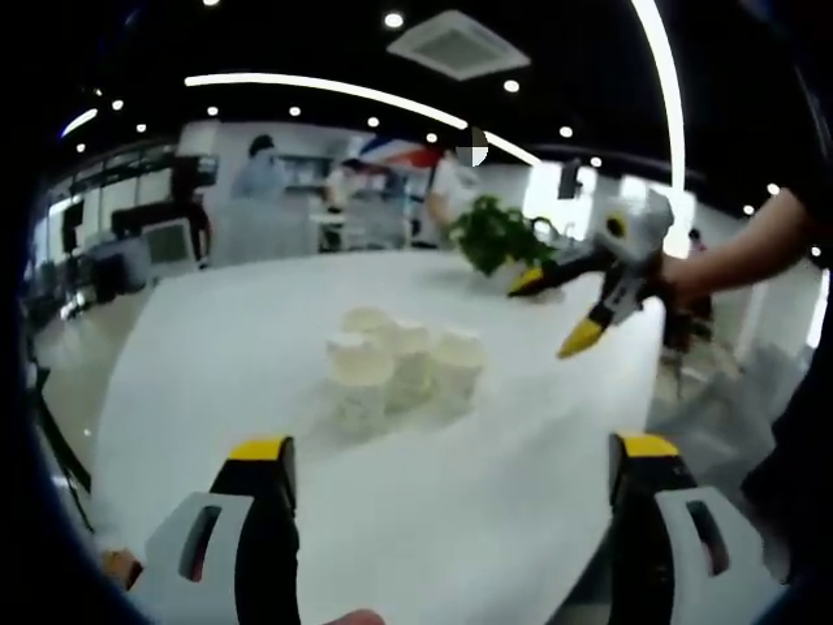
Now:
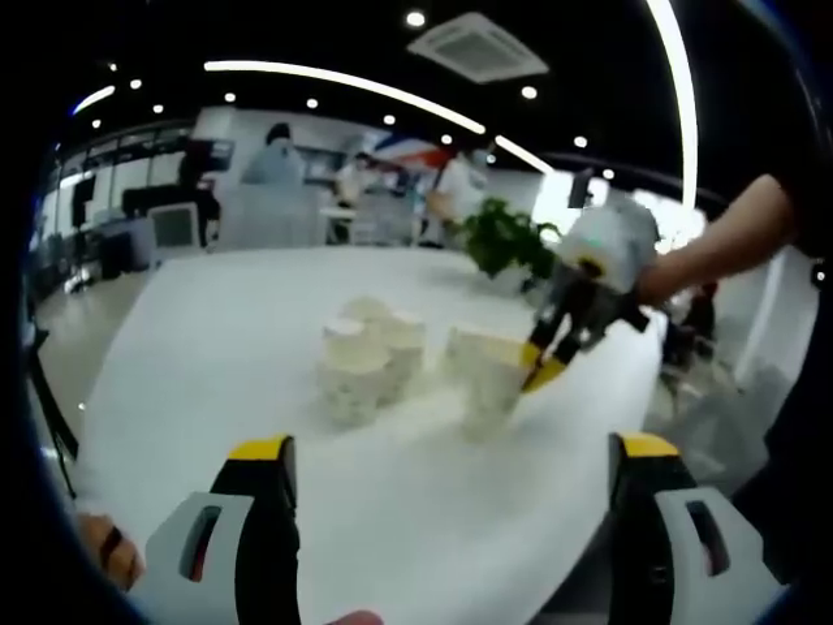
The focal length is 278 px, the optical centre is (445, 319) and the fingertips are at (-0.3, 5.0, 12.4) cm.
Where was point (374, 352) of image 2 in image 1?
[378, 362]
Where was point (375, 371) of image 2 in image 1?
[380, 381]
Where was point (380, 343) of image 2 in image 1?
[384, 352]
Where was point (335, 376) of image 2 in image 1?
[341, 390]
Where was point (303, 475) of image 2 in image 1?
[307, 482]
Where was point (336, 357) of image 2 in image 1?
[342, 371]
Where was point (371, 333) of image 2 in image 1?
[374, 343]
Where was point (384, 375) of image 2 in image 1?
[390, 383]
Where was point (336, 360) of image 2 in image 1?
[341, 373]
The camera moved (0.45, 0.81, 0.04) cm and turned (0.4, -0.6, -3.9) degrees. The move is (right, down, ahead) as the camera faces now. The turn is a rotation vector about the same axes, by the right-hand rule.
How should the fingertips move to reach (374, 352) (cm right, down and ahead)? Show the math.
In image 1: (378, 362)
Lens distortion: small
With the camera's turn undone = (378, 362) rotated by (-0.4, 0.6, 3.9) degrees = (378, 359)
Parallax in y = 359 − 352 = 7 px, too small to triangulate
Estimated depth ≈ 28.8 cm
Right of the camera = (x − centre x) × depth / focal length = (374 − 445) × 28.8 / 278 = -7.4 cm
Down from the camera = (y − centre y) × depth / focal length = (352 − 319) × 28.8 / 278 = 3.4 cm
Offset = (right, down, depth) − fingertips = (-7.4, 3.4, 28.8) − (-0.3, 5.0, 12.4) = (-7.1, -1.6, 16.4) cm
If I closed now, would that point be between the fingertips? no
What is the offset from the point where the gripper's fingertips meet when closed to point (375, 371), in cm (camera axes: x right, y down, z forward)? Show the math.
In image 1: (380, 381)
Lens distortion: small
With the camera's turn undone = (380, 381) rotated by (-0.4, 0.6, 3.9) degrees = (379, 378)
Parallax in y = 378 − 371 = 7 px, too small to triangulate
Estimated depth ≈ 26.2 cm
Right of the camera ≈ -6.8 cm
Down from the camera ≈ 5.1 cm
Offset = (right, down, depth) − fingertips = (-6.8, 5.1, 26.2) − (-0.3, 5.0, 12.4) = (-6.5, 0.1, 13.8) cm
If I closed now, would that point be between the fingertips? no
